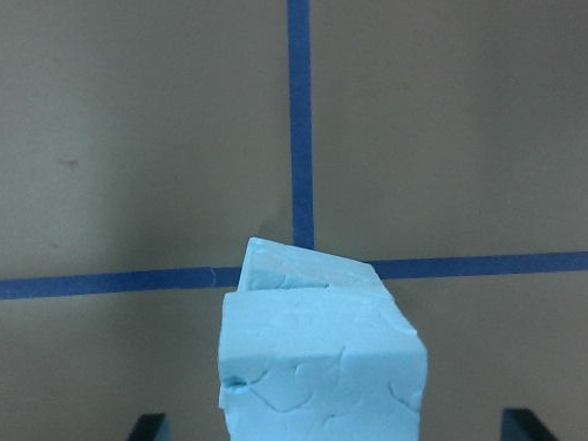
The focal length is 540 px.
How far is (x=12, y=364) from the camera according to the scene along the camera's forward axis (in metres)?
0.268

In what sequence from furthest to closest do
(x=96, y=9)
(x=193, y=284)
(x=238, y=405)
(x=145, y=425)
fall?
(x=193, y=284)
(x=96, y=9)
(x=238, y=405)
(x=145, y=425)

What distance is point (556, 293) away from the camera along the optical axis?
0.912 ft

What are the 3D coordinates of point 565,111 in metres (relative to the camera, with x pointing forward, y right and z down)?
(0.261, 0.129, -0.052)

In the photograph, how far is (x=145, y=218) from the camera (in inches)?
10.21

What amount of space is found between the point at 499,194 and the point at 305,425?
0.528 ft

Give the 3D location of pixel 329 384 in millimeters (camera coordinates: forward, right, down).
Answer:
(161, 11, 49)

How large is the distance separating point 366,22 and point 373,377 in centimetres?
16.2

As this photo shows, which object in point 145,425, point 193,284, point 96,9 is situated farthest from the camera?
point 193,284

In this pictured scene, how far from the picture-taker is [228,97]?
9.88 inches

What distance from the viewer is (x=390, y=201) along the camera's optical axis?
26.4 cm

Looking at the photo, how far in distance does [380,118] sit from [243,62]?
0.225 ft

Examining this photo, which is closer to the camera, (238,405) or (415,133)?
(238,405)

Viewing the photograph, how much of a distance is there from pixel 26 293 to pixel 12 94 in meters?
0.094

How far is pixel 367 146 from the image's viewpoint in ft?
0.849

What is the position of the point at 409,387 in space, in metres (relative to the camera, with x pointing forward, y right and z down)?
(0.162, 0.034, 0.050)

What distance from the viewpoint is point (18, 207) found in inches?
10.05

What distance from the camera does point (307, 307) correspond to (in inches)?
7.52

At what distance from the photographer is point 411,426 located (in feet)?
0.539

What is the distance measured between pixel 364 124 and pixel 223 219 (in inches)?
3.19

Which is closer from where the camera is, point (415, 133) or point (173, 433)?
point (415, 133)

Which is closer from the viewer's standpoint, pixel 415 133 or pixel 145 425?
pixel 145 425

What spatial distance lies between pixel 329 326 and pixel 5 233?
17.2cm
